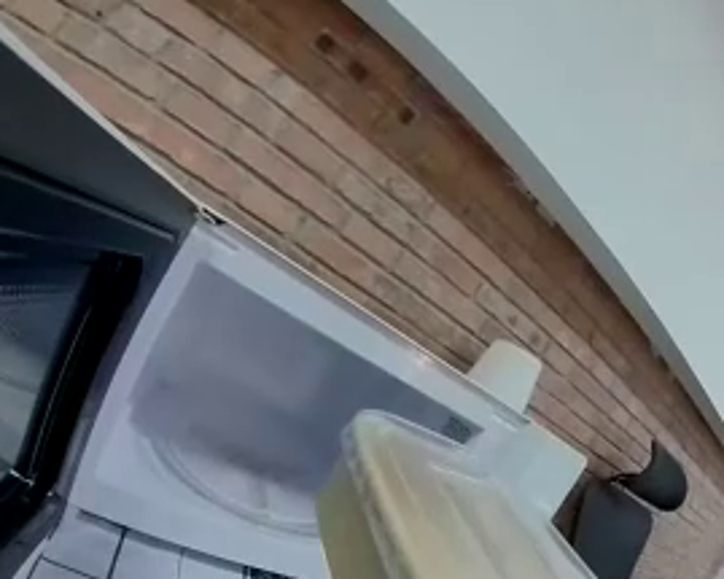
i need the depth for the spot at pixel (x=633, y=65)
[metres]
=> That's 0.763 m.
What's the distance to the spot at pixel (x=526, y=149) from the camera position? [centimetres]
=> Somewhere near 72.2 cm.
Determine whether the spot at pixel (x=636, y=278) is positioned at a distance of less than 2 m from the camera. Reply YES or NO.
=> YES
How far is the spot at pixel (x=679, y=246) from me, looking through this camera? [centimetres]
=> It's roughly 84.9 cm from the lens.
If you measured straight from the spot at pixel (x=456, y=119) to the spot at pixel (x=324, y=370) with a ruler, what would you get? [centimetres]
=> About 56.3 cm.
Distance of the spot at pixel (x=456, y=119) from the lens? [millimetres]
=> 816 mm.
